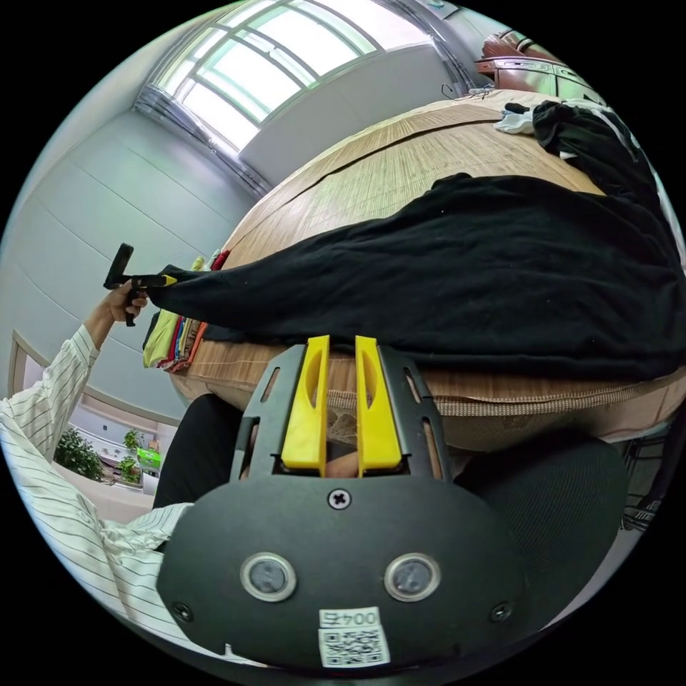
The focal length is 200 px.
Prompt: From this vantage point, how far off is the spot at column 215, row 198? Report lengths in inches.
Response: 76

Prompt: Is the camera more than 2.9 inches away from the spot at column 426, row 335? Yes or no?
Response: Yes.

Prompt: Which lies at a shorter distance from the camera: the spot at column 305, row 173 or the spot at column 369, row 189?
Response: spot at column 369, row 189

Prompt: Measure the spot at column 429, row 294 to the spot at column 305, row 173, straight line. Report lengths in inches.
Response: 61

